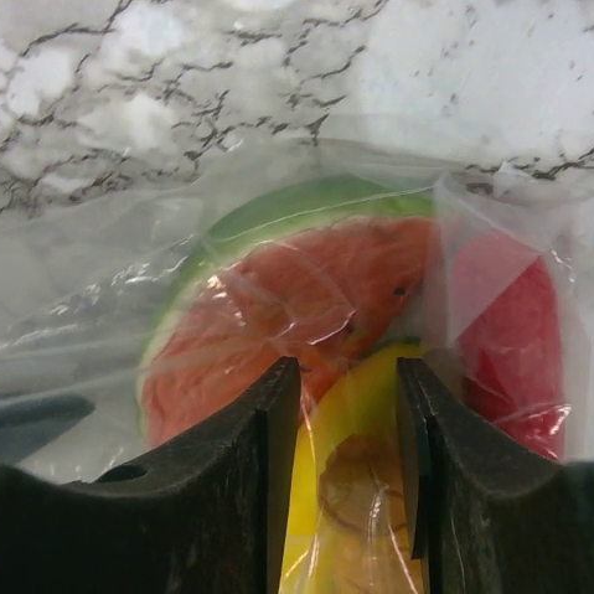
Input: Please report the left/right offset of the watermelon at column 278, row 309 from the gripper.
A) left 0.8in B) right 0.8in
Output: A
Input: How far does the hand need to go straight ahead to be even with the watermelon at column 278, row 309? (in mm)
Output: 15mm
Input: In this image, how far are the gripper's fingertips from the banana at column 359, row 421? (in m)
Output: 0.015m
